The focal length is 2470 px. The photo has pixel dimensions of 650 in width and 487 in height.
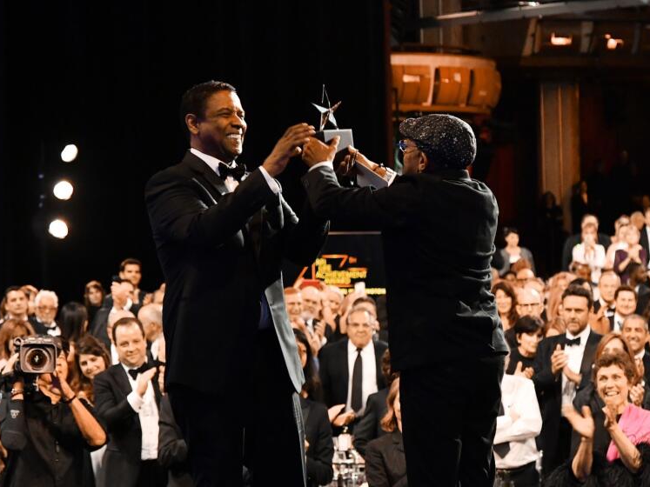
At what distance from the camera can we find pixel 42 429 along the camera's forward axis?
13287mm

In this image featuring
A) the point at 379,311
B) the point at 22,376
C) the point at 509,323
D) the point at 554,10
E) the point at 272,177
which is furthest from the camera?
the point at 554,10

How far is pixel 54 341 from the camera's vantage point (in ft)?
34.4

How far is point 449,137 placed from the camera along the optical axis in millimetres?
7128

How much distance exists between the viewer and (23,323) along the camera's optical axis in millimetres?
17842

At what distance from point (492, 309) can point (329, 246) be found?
719 inches

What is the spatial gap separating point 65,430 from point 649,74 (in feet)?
115

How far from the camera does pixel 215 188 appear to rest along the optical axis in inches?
274

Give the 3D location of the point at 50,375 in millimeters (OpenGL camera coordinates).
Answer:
(-1496, -717, -13441)

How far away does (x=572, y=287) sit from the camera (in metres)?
16.7

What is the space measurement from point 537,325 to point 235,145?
9.64 metres

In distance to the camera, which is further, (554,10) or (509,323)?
(554,10)

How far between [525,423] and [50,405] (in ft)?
9.20

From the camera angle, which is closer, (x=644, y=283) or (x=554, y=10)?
(x=644, y=283)

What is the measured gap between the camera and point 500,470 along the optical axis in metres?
14.4

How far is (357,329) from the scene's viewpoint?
1717 centimetres

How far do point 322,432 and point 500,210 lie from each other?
33.1 meters

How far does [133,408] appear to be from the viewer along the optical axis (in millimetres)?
14204

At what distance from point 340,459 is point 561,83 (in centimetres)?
3052

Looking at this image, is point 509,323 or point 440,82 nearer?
point 509,323

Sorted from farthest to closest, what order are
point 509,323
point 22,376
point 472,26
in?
point 472,26 → point 509,323 → point 22,376

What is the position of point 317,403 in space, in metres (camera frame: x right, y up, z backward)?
(-0.05, -0.96, -14.81)

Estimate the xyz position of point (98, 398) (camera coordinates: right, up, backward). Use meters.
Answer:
(-1.33, -0.91, -14.53)
